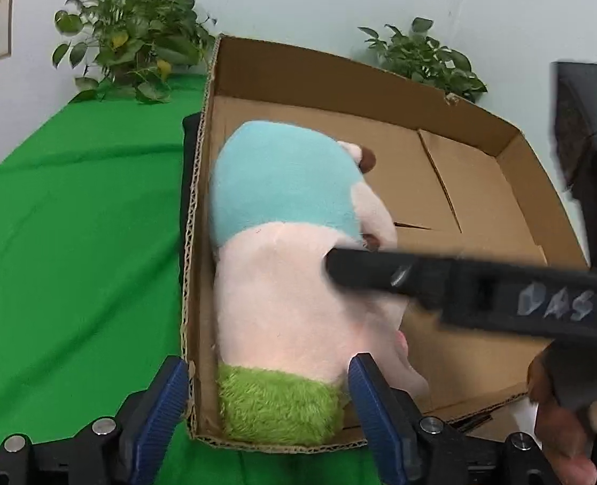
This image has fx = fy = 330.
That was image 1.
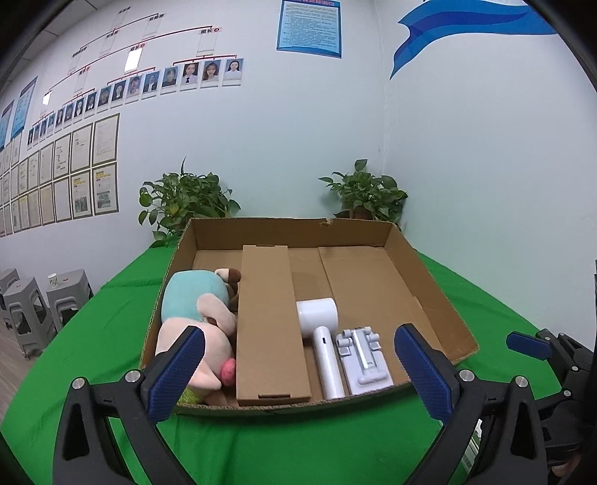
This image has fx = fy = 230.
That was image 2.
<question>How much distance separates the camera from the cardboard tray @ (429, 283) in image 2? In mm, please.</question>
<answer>That's 378 mm.</answer>
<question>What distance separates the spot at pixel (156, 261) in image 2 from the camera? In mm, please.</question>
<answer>It's about 718 mm away.</answer>
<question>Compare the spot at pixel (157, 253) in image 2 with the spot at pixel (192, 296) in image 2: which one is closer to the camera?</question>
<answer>The spot at pixel (192, 296) in image 2 is nearer the lens.</answer>
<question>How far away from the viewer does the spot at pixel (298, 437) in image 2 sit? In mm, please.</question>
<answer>I'd say 208 mm.</answer>
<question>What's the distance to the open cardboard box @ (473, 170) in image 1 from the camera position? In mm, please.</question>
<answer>It's 408 mm away.</answer>
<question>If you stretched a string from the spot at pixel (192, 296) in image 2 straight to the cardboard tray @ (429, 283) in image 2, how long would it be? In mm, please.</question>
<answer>The distance is about 394 mm.</answer>
